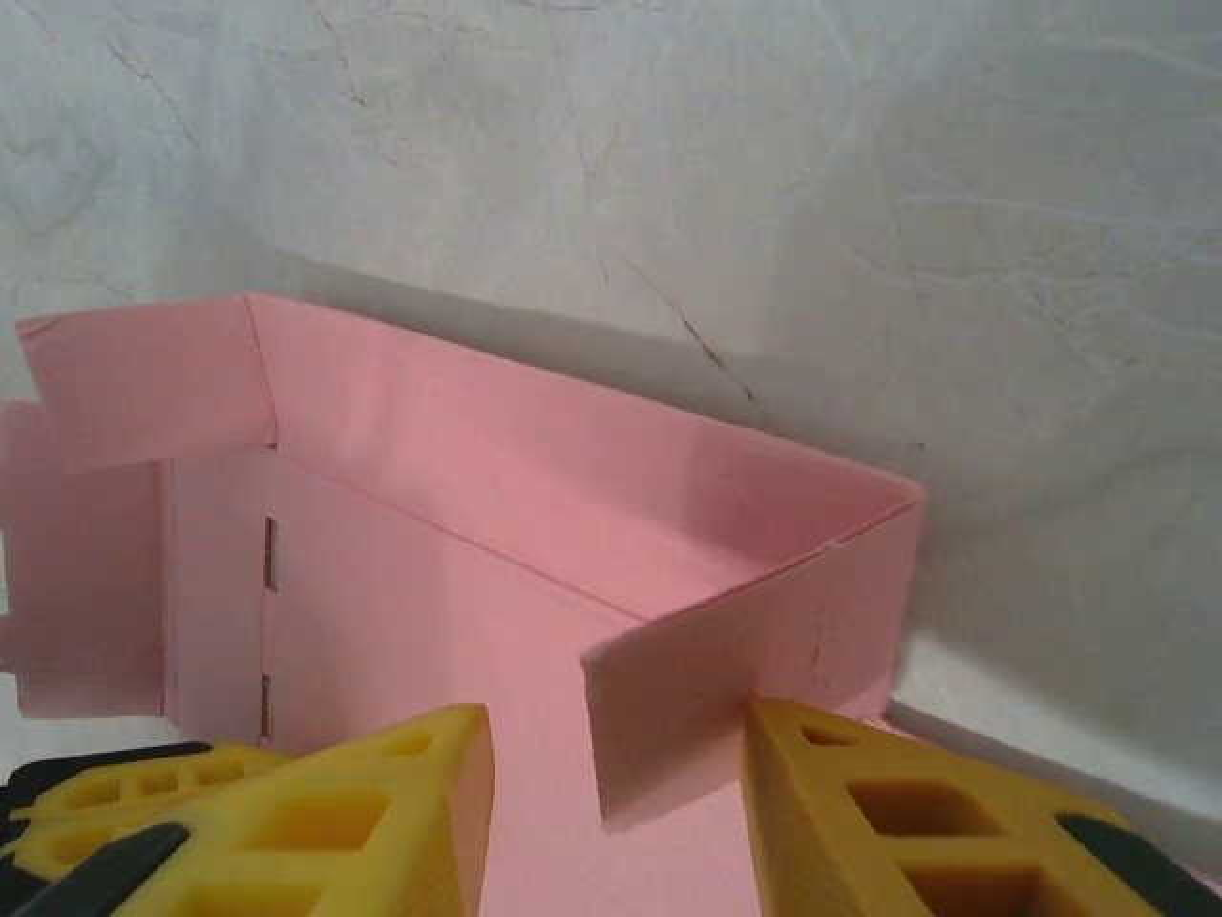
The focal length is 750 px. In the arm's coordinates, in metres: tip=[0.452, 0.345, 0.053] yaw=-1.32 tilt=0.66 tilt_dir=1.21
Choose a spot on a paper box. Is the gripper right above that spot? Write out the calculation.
Paper box: pixel (298, 526)
Going straight down, the gripper lands at: (614, 744)
Offset right in the picture ≈ -0.111 m
Offset up in the picture ≈ 0.012 m
Picture right, in the arm's axes = (cos(yaw), sin(yaw)) = (cos(-1.32), sin(-1.32)) = (0.248, -0.969)
Picture up, in the arm's axes = (-sin(yaw), cos(yaw)) = (0.969, 0.248)
Move = offset right · picture right + offset up · picture up = -0.111 · (0.248, -0.969) + 0.012 · (0.969, 0.248) = (-0.016, 0.111) m
Goal = tip + move = (0.452, 0.345) + (-0.016, 0.111) = (0.436, 0.456) m
Length of the move = √((-0.016)² + 0.111²) = 0.112 m
Lined up (within 0.02 m)? 0.112 ≥ 0.02, so no
